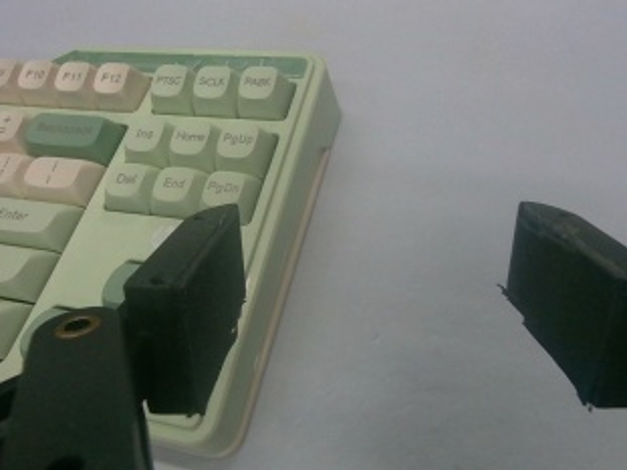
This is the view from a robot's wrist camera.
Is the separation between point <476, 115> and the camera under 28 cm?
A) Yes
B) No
A

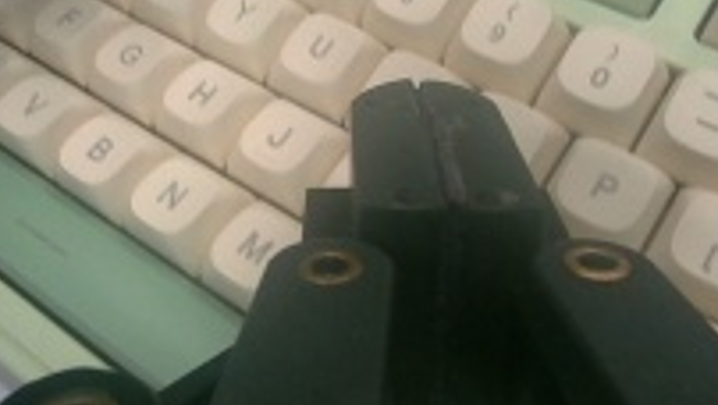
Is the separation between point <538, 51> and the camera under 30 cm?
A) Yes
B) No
A

